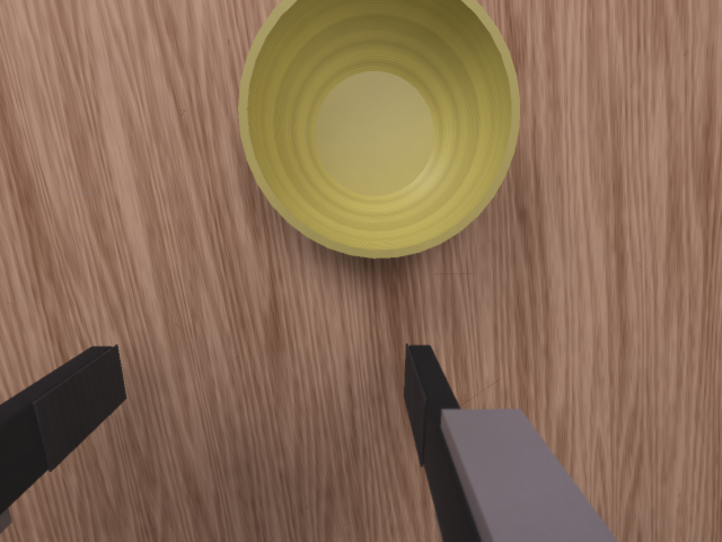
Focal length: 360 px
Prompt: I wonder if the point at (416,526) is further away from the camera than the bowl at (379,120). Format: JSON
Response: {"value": true}

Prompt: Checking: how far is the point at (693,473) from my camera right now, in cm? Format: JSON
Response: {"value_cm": 18.7}

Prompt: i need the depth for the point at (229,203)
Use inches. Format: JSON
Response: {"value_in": 6.2}

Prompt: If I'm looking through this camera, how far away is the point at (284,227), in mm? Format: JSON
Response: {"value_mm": 159}

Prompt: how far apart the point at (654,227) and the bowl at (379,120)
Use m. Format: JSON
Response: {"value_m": 0.134}

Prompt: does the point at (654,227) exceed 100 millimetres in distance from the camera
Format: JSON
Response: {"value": true}

